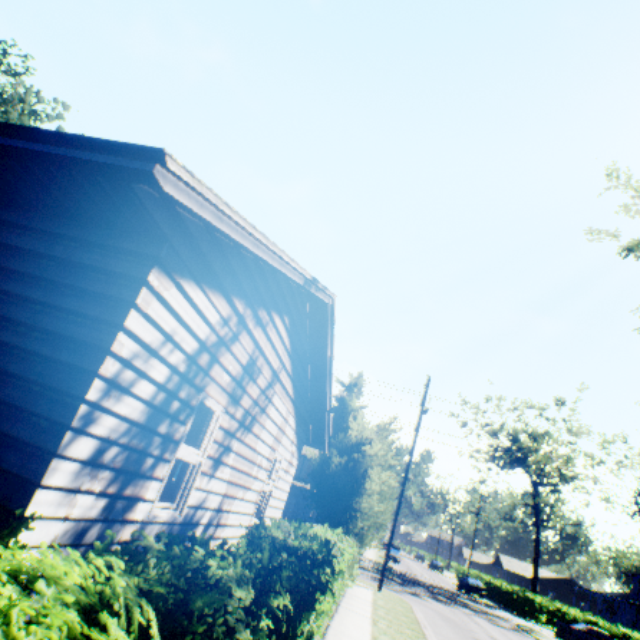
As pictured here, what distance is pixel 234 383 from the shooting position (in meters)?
6.97

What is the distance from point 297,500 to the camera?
175 ft

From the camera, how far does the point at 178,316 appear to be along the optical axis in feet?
16.0

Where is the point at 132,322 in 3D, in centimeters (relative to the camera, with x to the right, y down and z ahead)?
(-173, 2, 413)

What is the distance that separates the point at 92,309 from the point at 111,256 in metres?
0.57

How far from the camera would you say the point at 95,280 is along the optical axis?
4.25 metres

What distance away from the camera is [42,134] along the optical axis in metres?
3.26

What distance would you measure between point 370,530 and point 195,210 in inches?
657

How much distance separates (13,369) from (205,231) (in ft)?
7.49

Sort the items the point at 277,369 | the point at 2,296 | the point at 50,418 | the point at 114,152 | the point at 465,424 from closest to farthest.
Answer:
the point at 114,152, the point at 50,418, the point at 2,296, the point at 277,369, the point at 465,424

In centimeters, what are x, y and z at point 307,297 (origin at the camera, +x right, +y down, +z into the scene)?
(-30, -49, 987)

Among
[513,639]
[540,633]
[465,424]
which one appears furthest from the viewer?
[465,424]

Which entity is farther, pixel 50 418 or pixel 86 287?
pixel 86 287

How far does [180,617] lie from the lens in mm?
3050

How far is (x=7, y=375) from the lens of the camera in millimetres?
3936

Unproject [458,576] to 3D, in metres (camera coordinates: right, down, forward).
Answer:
(23.61, 44.22, 81.76)

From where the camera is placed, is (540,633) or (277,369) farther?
(540,633)

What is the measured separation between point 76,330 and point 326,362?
24.5ft

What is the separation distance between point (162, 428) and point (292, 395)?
18.5 feet

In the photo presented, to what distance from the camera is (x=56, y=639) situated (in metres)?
1.85

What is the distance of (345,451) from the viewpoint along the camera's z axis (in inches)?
737

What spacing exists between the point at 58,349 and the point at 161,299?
1020 millimetres
